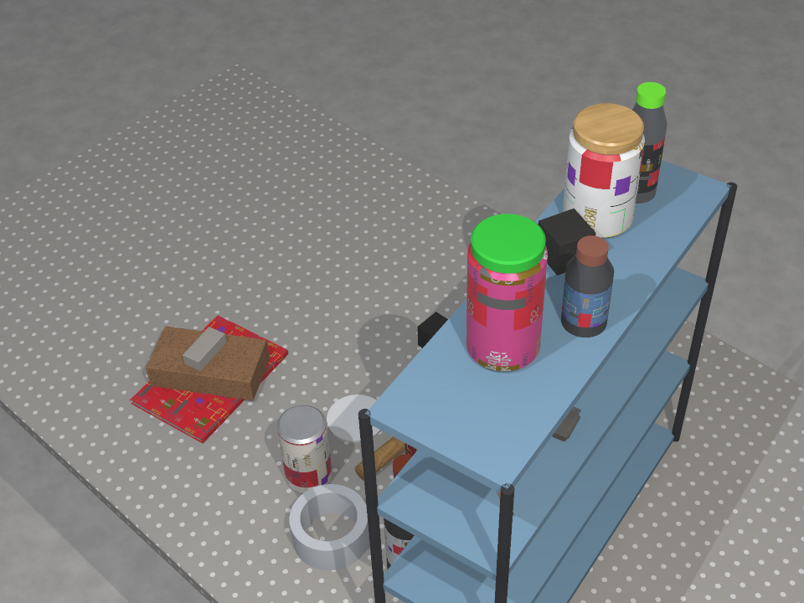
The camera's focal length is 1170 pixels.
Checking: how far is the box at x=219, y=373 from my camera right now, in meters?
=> 1.72
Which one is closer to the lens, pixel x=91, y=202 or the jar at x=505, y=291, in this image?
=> jar at x=505, y=291
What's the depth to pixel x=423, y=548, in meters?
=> 1.38
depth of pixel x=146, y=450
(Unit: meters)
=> 1.70
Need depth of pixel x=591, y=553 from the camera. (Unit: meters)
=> 1.54
